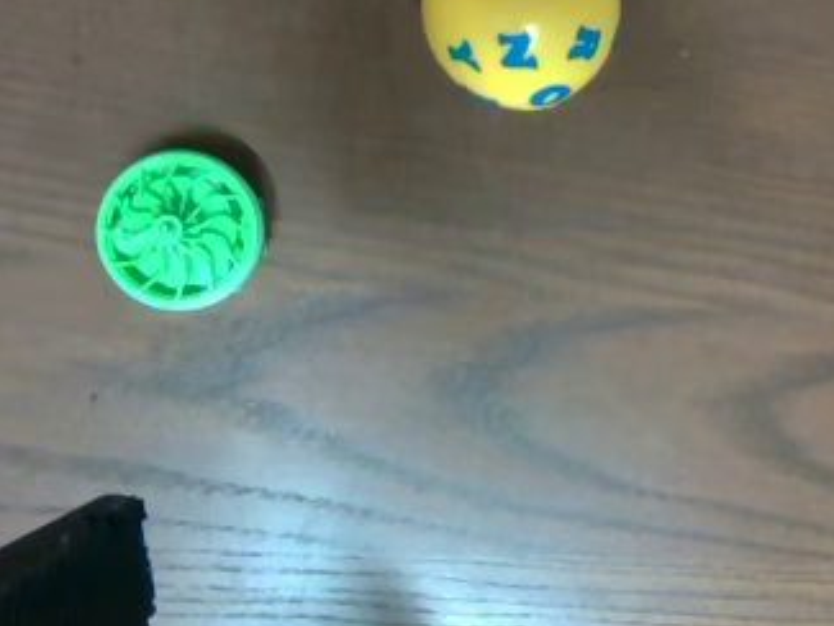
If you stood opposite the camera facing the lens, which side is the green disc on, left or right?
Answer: right
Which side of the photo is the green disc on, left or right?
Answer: left
